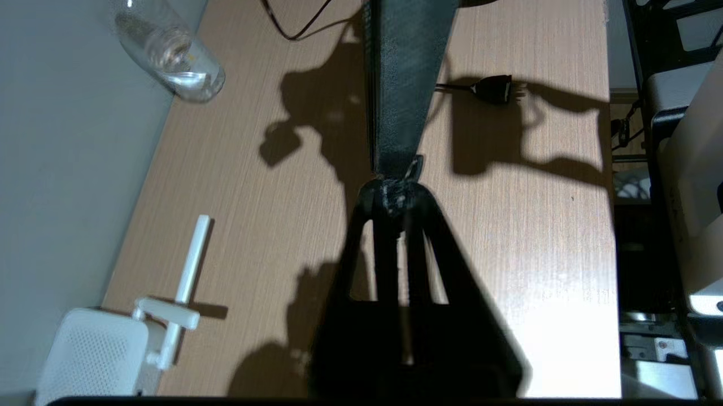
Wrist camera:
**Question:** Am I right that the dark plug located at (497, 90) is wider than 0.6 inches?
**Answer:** yes

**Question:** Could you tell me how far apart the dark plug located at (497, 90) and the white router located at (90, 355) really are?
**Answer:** about 17.5 inches

